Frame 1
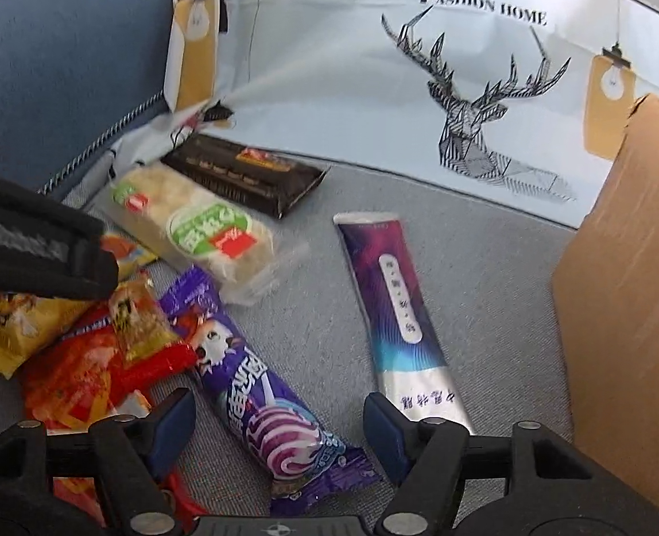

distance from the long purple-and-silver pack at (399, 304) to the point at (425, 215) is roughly 3.7 in
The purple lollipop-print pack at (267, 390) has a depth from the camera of 5.9 in.
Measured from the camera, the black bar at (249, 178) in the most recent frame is 10.2 in away.
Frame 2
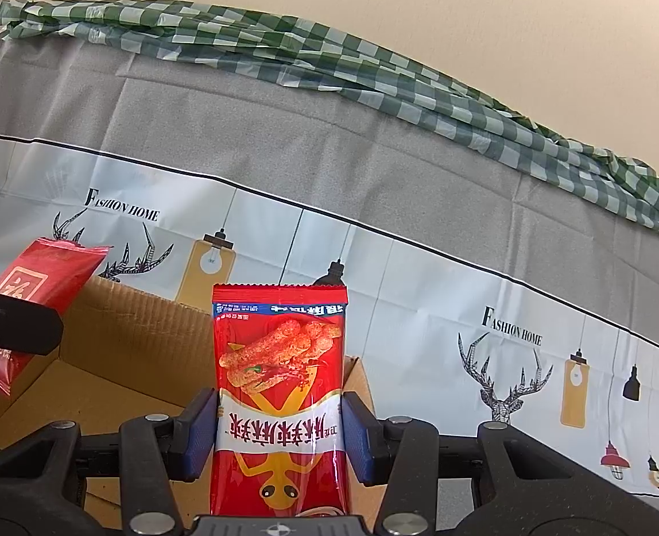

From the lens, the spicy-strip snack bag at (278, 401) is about 5.7 in away.
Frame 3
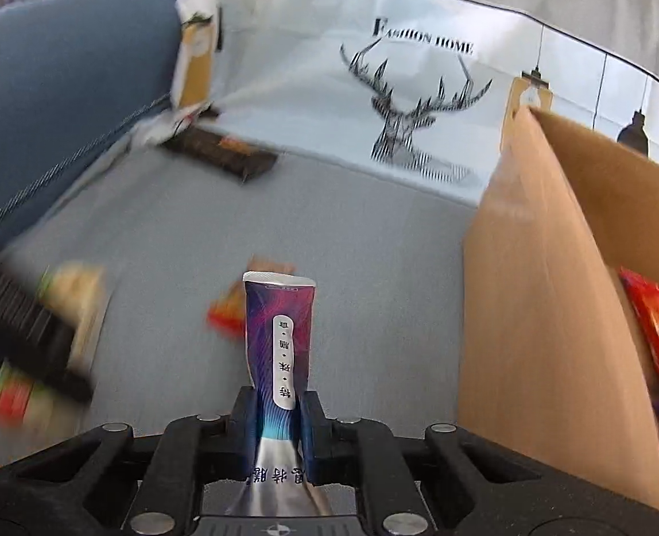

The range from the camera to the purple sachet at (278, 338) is 4.9 in.
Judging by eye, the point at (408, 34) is 18.6 in from the camera.
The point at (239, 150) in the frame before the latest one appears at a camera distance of 23.1 in.
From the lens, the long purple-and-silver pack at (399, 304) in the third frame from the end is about 7.9 in away.
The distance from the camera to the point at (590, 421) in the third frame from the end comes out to 6.2 in.
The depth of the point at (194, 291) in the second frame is 22.1 in.
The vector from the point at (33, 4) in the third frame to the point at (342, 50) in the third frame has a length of 14.0 in.
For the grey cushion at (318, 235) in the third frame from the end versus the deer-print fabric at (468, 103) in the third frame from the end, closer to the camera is the grey cushion.
